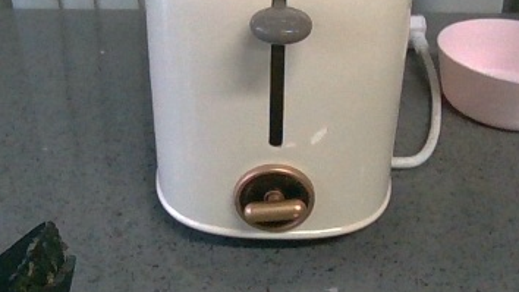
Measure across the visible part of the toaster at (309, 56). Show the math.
True span ≈ 11.8 cm
Edge pixels: (150, 56), (405, 56)
Span in the image = 405 − 150 = 255 px
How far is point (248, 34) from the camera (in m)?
0.25
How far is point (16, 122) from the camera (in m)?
0.43
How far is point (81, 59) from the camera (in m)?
0.52
